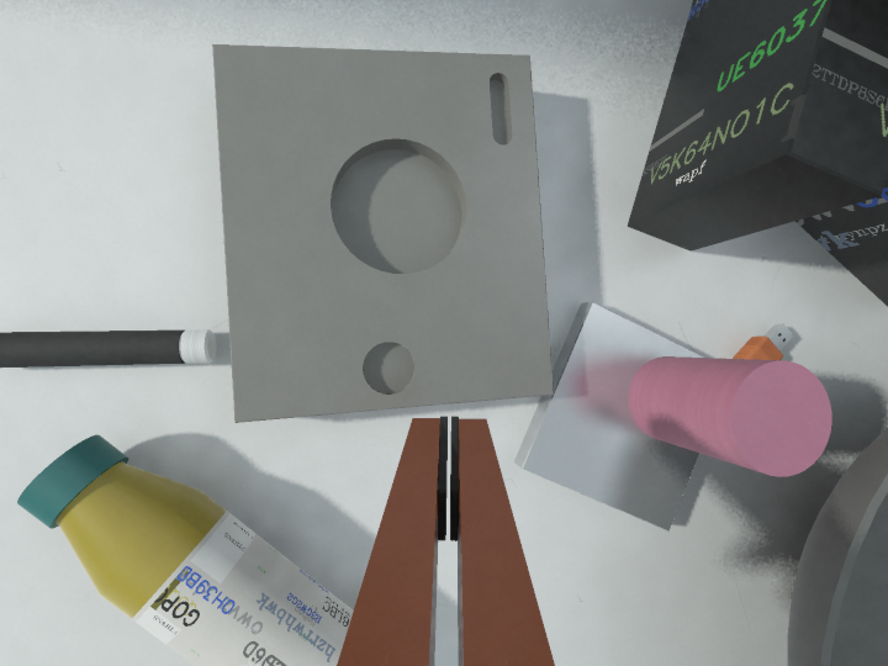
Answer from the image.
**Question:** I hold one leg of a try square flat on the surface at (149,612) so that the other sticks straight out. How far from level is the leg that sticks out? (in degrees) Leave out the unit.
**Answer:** 68

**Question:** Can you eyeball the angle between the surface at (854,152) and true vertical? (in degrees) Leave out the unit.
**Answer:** 90

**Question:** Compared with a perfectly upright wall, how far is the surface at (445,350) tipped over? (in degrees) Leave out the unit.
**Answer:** 90

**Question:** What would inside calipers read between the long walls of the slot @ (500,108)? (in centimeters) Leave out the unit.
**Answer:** 0.8

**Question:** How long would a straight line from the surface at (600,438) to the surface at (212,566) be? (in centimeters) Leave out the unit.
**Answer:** 15.9

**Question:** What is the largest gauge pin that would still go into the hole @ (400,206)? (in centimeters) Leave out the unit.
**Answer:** 5.3

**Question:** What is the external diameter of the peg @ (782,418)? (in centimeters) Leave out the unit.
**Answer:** 3.8

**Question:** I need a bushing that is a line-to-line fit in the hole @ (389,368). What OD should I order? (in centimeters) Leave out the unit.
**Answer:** 2.0

